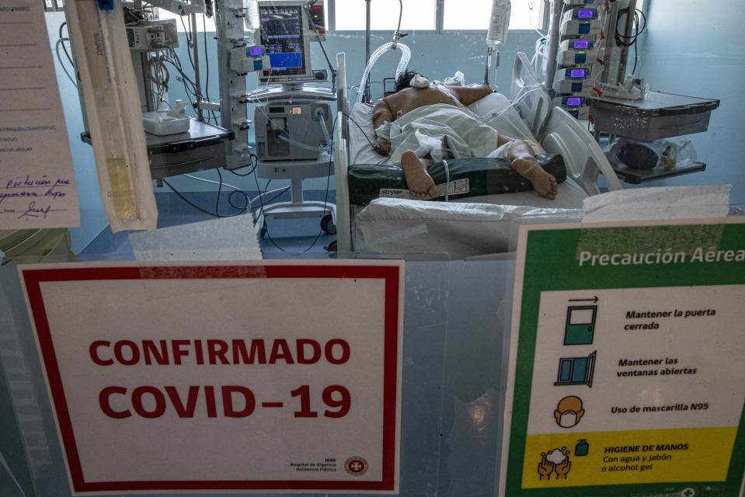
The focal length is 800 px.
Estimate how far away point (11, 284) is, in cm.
170.3
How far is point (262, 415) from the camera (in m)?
1.758
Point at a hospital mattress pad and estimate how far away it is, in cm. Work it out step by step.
Location: (448, 178)
Opposite edges: (349, 185), (565, 171)
Size in the image = sqrt((565 - 349)**2 + (185 - 171)**2) = 216 px
Actual size ~ 91.6 cm
Distance from the camera = focal length * actual size / size in the image = 800 * 91.6 / 216 = 339.3 cm
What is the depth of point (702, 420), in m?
1.766
